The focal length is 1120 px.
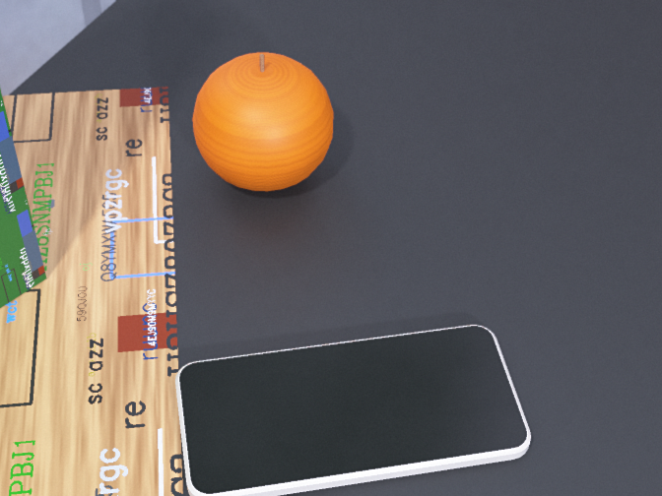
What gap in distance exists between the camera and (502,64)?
2.369 feet

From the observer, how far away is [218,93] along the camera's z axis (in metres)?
0.593

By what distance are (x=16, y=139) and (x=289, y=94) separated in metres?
0.179

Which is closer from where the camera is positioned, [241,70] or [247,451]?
[247,451]

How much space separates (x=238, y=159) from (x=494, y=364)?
172 mm

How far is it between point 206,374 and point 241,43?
275 mm

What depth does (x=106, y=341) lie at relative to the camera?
1.831ft

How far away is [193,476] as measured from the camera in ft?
1.630

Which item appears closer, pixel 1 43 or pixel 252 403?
pixel 252 403

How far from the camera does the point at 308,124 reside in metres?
0.593

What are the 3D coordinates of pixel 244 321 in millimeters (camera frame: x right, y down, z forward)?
(-44, 37, 570)

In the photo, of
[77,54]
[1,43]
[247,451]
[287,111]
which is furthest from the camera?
[1,43]

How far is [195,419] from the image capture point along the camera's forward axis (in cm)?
51.8

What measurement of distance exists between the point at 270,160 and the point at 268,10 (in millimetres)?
202

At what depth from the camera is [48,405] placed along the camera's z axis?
531mm

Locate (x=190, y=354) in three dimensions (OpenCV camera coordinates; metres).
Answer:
(-0.070, 0.053, 0.554)

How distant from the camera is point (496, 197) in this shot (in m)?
0.637

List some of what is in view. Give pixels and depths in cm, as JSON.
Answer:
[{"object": "phone", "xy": [348, 412], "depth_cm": 52.2}]
